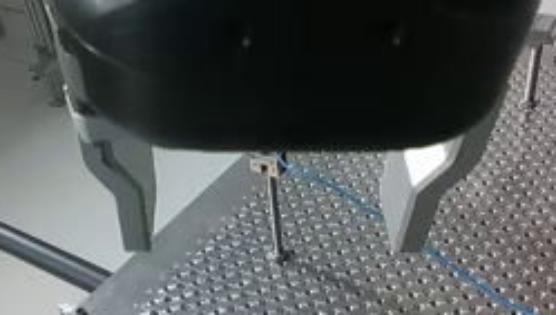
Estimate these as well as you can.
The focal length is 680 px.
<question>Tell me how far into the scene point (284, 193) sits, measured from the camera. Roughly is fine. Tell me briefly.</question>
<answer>Seen from the camera, point (284, 193) lies at a depth of 0.7m.</answer>
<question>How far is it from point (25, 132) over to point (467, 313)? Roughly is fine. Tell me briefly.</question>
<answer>The 3D distance between point (25, 132) and point (467, 313) comes to 2.0m.</answer>
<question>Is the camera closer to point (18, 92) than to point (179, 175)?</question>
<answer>nope</answer>
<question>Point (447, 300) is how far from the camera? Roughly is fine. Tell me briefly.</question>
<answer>In camera coordinates, point (447, 300) has a depth of 0.6m.</answer>
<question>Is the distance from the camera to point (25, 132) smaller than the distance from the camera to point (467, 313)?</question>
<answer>nope</answer>
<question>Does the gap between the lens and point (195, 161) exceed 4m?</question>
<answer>nope</answer>
